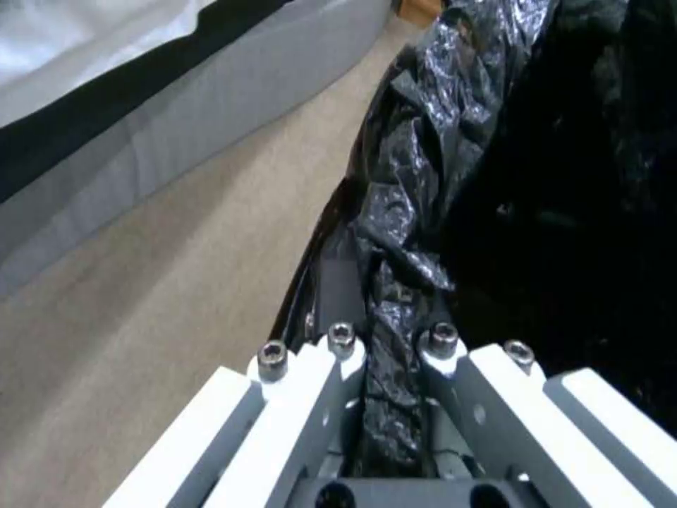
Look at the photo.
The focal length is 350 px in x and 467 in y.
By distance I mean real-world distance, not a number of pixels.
Let me check the distance from the spot at pixel x=196, y=100 to the spot at pixel x=316, y=97.
=> Approximately 0.372 m.
Which one's further back, the spot at pixel x=198, y=78 or the spot at pixel x=36, y=78?
=> Looks like the spot at pixel x=198, y=78.
Tell me the distance between the spot at pixel x=36, y=78 and the spot at pixel x=198, y=78.
=> roughly 0.311 m
Does the spot at pixel x=316, y=97 appear closer to the camera than the spot at pixel x=163, y=259 in this picture? Reply YES or NO.
=> NO
How much distance separates the camera from the spot at pixel x=196, y=100?
=> Roughly 0.595 m.
